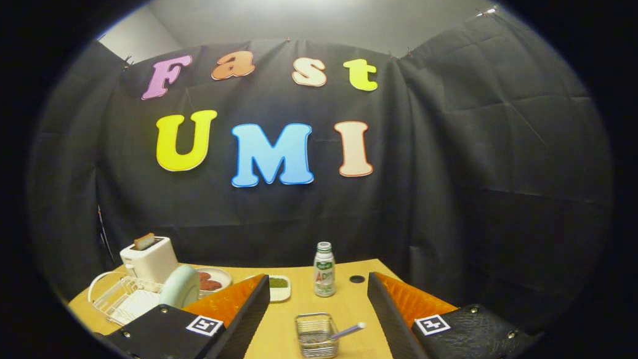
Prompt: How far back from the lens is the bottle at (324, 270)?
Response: 49 cm

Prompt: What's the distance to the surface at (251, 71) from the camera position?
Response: 85 cm

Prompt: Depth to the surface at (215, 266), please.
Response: 67 cm

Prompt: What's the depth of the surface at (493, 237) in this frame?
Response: 49 cm

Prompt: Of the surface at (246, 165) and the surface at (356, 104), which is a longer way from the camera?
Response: The surface at (356, 104)

